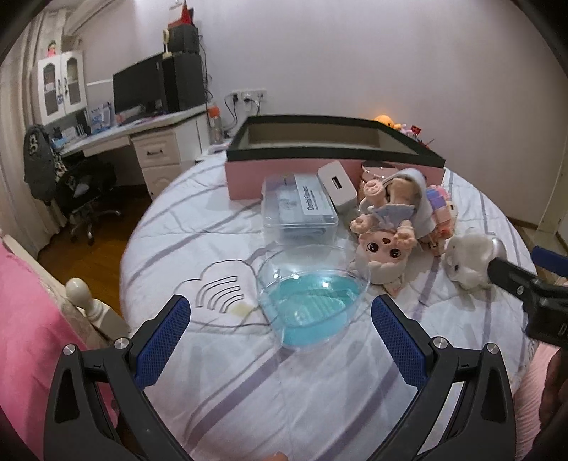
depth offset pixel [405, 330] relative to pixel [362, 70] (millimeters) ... -942
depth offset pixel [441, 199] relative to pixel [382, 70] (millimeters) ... -831
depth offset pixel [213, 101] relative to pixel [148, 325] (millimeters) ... 1189
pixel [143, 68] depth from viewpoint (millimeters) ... 963
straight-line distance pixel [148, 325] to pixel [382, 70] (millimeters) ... 1576
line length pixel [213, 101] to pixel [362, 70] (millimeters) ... 1011
